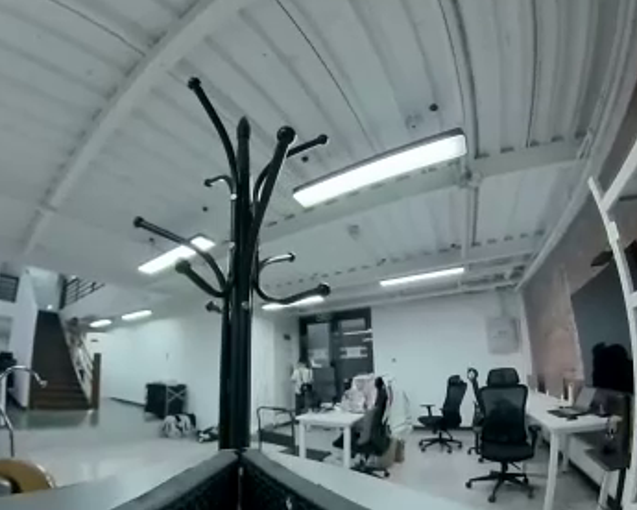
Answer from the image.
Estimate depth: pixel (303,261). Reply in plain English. I'd estimate 4.37 meters.
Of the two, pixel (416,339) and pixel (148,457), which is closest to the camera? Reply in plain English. It's pixel (148,457).
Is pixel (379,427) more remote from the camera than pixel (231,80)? yes
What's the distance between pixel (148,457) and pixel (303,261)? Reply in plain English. Just about 3.69 meters.
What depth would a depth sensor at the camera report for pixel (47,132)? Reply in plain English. Approximately 1.43 meters.
